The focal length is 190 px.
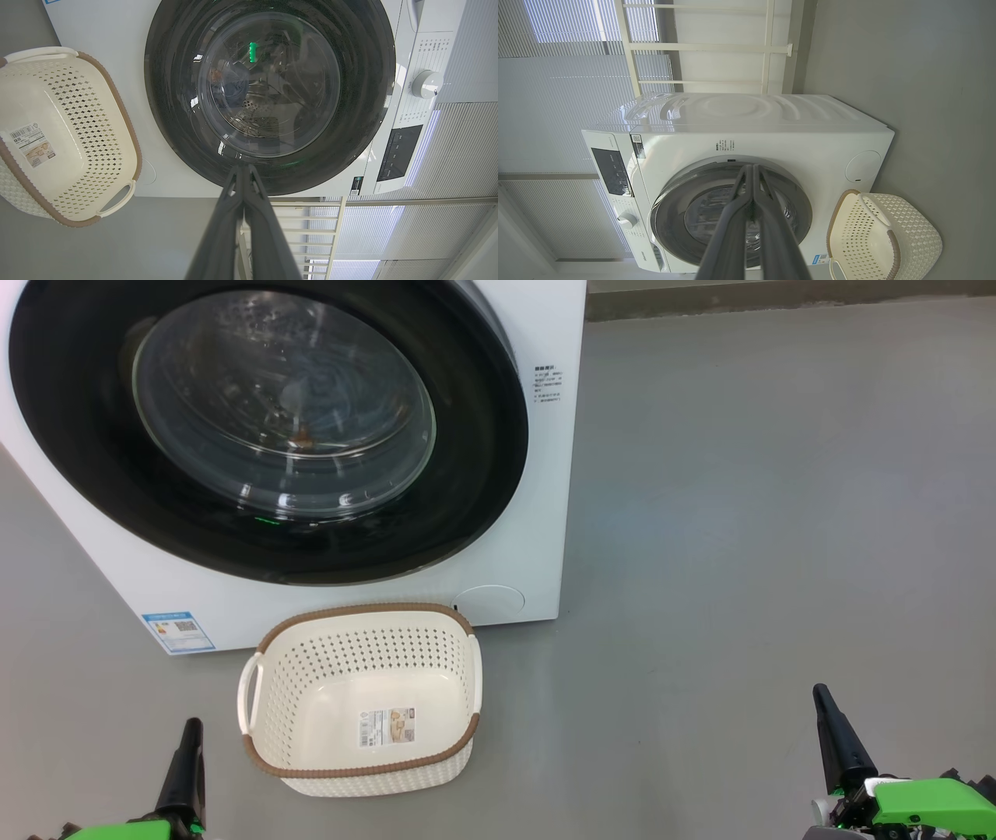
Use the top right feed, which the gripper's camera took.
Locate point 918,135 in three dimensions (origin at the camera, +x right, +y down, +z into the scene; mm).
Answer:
(411, -11, 443)

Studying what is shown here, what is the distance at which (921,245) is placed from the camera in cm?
33.6

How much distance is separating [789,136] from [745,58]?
2.688 ft

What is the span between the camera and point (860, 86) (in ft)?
2.151

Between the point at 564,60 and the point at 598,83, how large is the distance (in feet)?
0.759

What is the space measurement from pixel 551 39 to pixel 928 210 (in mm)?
1881

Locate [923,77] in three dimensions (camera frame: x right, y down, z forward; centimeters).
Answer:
(40.8, -14.5, 42.5)

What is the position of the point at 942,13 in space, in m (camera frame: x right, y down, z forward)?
(0.405, -0.260, 0.367)

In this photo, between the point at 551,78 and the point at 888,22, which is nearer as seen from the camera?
the point at 888,22

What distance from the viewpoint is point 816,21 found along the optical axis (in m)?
0.996

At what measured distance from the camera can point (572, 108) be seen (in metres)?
1.285

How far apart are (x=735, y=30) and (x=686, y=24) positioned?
0.258 metres

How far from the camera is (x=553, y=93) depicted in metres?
1.228

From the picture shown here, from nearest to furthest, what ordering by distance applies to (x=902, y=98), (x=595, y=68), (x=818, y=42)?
(x=902, y=98) → (x=818, y=42) → (x=595, y=68)

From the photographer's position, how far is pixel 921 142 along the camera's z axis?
43.6 cm

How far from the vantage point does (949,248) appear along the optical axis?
36.4 centimetres

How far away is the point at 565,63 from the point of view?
1165mm

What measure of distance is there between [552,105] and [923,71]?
6.292 feet

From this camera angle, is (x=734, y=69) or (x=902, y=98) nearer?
(x=902, y=98)

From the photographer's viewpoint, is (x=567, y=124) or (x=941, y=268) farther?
(x=567, y=124)

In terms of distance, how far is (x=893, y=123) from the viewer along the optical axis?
51.3cm

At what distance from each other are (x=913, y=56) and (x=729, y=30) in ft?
2.839

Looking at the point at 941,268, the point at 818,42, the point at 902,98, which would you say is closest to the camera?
the point at 941,268
